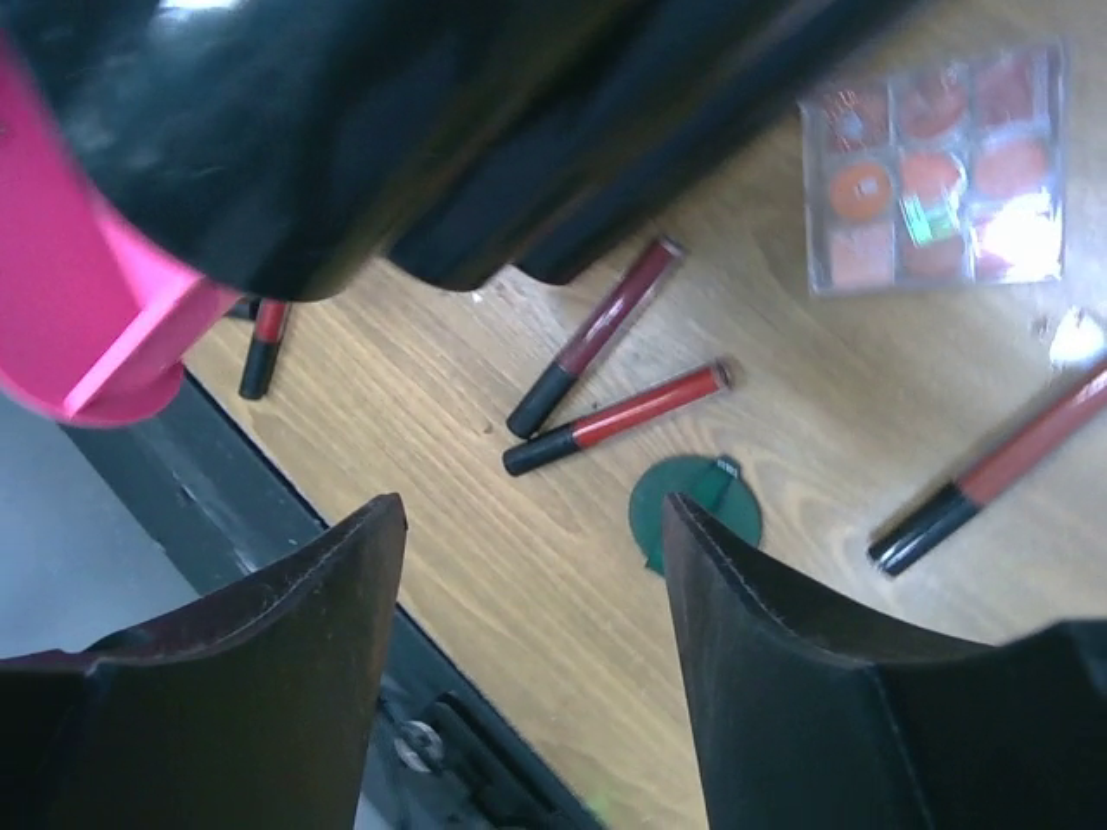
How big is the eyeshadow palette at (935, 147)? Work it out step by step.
Physical span ≈ 6.6 cm
Edges: (930, 67), (944, 285)
Span in the image = sqrt((944 - 930)^2 + (285 - 67)^2) = 218 px
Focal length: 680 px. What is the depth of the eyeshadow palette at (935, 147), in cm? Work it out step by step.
Depth = focal length * physical span / span in the image = 680 * 6.6 / 218 = 20.6 cm
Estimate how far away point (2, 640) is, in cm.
59.6
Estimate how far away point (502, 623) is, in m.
0.331
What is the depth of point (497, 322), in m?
0.299
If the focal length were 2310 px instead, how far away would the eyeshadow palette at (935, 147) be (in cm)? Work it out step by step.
Depth = focal length * physical span / span in the image = 2310 * 6.6 / 218 = 69.9 cm
